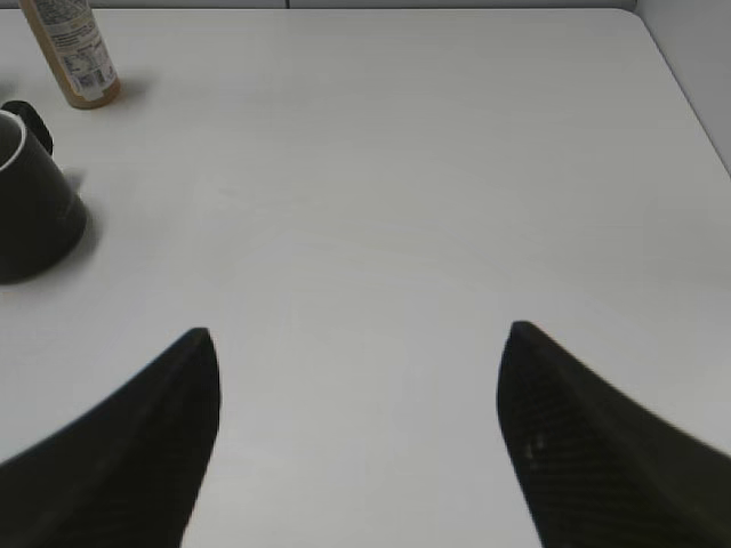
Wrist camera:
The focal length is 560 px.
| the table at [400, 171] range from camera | 46 centimetres |
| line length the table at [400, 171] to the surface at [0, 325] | 31 centimetres |
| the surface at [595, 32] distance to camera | 59 centimetres |
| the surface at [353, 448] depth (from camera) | 32 centimetres |
